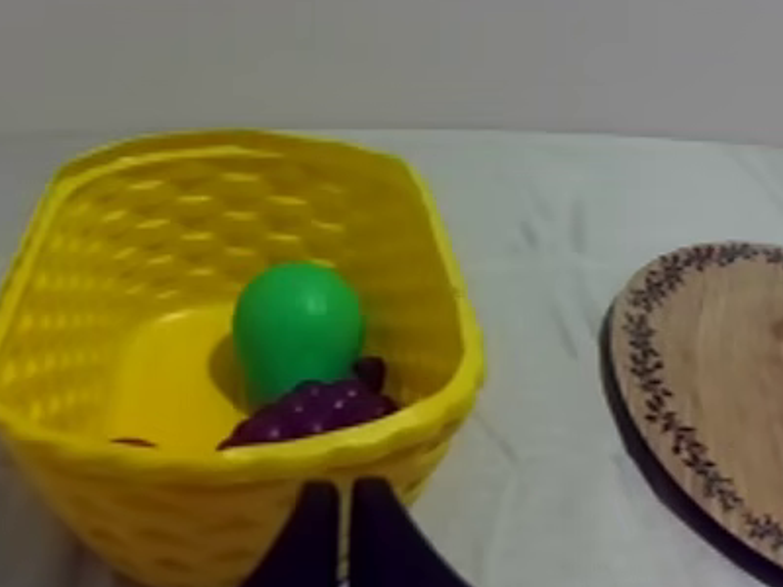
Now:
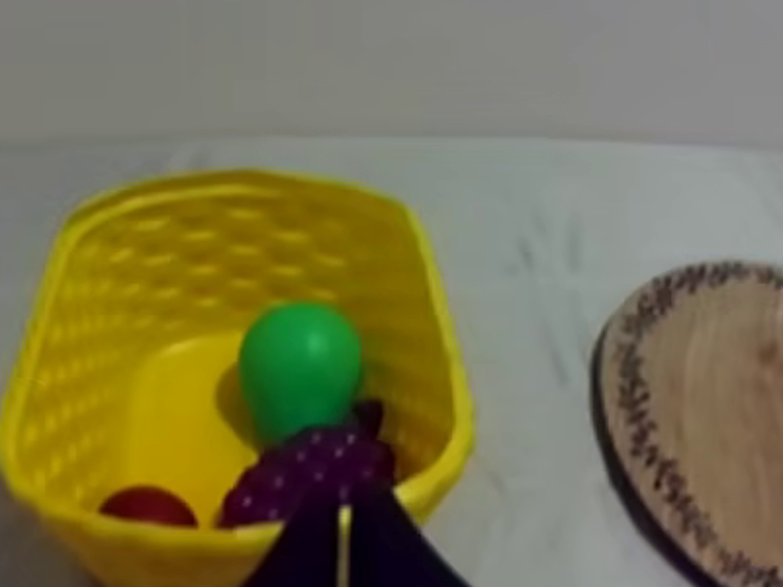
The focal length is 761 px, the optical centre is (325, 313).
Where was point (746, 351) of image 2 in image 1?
[759, 325]
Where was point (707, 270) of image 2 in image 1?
[715, 250]
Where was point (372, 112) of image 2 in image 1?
[371, 107]
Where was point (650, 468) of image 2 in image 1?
[668, 433]
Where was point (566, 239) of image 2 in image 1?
[570, 223]
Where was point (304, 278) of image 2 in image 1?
[301, 246]
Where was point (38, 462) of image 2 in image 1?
[16, 401]
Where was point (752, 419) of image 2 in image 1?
[769, 389]
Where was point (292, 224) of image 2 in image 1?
[289, 185]
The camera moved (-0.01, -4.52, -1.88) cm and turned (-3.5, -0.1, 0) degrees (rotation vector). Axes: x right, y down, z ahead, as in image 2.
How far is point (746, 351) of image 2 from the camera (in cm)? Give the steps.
Same point in image 1: (759, 325)
Lens distortion: too large to triangulate
Depth by eye ≈ 46.7 cm
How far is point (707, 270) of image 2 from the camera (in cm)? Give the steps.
Same point in image 1: (715, 250)
Lens distortion: too large to triangulate
Depth by eye ≈ 53.2 cm
